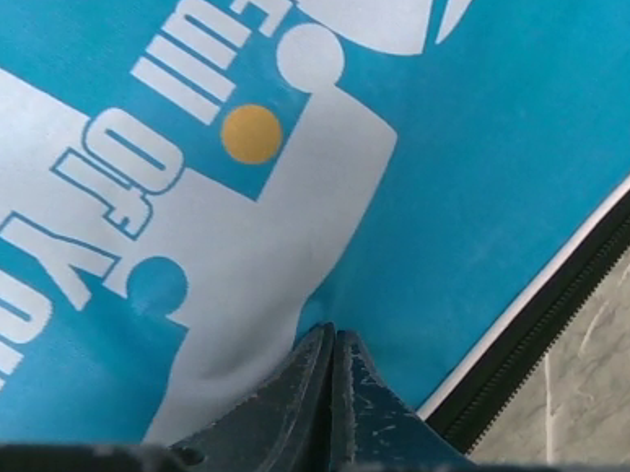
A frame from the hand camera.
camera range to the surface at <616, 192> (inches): 6.7
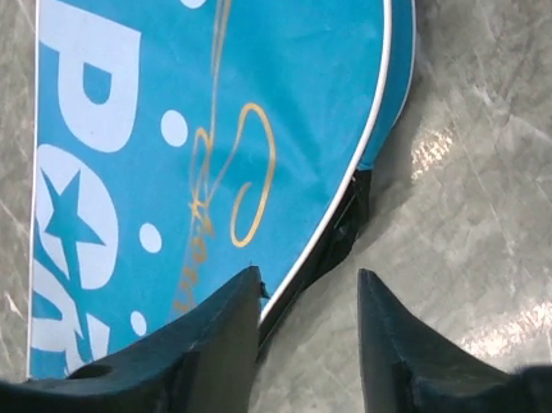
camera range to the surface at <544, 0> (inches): 7.2
